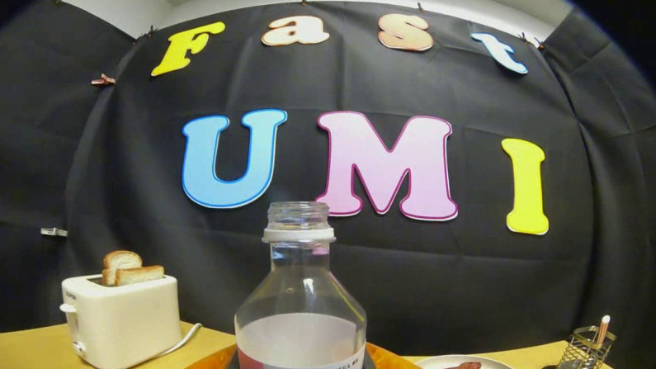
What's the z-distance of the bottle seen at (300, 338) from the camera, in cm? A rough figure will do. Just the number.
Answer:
8
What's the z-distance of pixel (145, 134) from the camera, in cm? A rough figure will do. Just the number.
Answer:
77
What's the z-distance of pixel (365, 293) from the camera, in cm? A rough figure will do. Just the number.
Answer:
56
